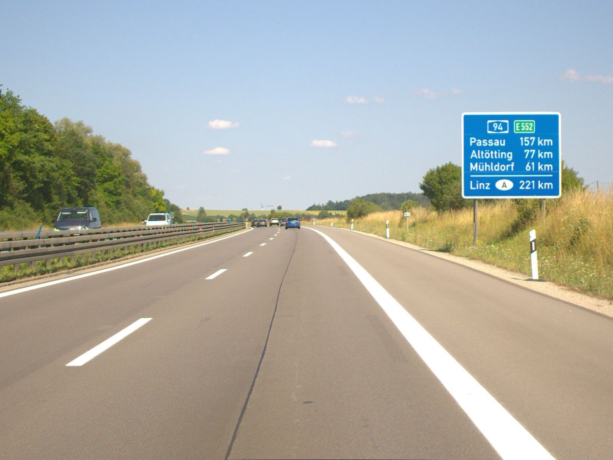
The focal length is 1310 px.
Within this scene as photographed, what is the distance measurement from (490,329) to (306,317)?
3147mm

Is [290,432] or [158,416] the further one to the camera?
[158,416]

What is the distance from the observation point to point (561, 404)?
33.5 ft

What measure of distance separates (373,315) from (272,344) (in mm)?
3955

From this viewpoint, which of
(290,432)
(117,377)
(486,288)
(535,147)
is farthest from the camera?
(535,147)

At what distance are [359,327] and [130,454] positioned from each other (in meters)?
8.92

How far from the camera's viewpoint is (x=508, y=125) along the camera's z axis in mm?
46303

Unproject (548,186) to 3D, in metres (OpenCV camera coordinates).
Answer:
(8.54, -1.54, 46.25)

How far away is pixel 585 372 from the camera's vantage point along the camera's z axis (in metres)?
12.1

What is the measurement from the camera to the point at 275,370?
12.5m

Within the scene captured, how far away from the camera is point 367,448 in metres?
8.39

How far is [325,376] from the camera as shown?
39.3 feet

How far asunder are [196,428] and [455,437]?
181 cm

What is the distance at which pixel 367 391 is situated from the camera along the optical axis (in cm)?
1091

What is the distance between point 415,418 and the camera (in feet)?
31.5

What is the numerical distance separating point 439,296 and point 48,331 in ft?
25.7

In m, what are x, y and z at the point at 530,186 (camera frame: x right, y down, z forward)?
(7.92, -1.54, 46.26)

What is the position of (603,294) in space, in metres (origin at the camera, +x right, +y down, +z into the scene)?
(5.21, 1.12, 22.94)

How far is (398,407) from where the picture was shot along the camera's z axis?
10.1 m

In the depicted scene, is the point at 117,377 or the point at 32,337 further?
the point at 32,337

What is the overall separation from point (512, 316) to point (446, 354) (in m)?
4.54

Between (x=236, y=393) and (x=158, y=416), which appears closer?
(x=158, y=416)

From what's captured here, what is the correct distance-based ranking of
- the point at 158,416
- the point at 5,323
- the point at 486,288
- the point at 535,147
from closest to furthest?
1. the point at 158,416
2. the point at 5,323
3. the point at 486,288
4. the point at 535,147
